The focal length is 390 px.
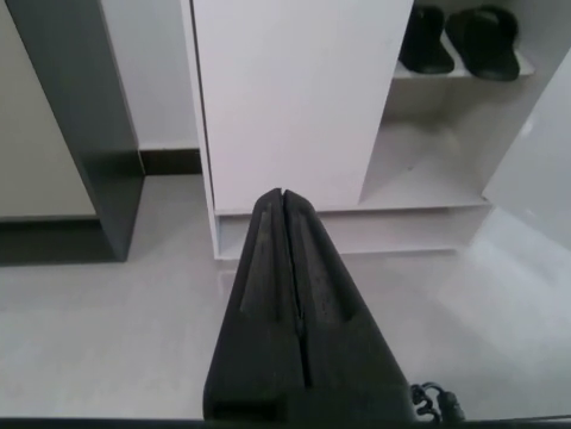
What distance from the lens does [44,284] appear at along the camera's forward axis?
63.1 centimetres

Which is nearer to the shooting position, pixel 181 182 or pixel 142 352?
pixel 142 352

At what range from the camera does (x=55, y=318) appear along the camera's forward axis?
0.592 metres

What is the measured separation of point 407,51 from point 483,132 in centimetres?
20.5

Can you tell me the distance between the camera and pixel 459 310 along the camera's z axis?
661 millimetres

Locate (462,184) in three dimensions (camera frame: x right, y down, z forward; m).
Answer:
(0.286, -0.049, 0.662)

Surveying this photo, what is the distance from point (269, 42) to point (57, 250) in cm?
51.4

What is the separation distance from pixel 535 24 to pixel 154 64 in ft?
1.888

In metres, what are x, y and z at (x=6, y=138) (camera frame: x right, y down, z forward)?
(-0.354, -0.096, 0.464)

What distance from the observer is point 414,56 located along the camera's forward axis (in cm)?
52.9

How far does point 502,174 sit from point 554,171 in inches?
2.80

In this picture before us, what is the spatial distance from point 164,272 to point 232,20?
43.1cm

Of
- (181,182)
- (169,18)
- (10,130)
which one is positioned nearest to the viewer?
(10,130)

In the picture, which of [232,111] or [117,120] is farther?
[117,120]

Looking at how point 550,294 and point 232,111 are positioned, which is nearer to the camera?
point 232,111

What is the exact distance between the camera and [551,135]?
0.526m

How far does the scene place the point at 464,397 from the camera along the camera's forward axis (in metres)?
0.571

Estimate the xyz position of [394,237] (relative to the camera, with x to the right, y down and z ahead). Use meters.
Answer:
(0.195, 0.042, 0.723)

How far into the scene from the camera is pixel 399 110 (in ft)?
2.531

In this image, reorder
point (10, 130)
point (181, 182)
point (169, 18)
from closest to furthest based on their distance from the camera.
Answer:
1. point (10, 130)
2. point (169, 18)
3. point (181, 182)

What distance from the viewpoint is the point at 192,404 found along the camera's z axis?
1.715 ft

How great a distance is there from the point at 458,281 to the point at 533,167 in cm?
23.0

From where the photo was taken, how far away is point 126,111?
717 millimetres
